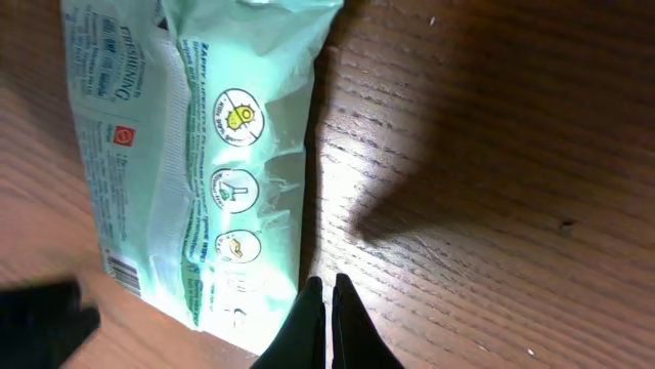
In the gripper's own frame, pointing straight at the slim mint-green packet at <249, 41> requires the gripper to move up.
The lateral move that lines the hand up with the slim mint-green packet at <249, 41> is 1.8 cm to the left.
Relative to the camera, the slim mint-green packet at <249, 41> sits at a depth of 8.0 cm.
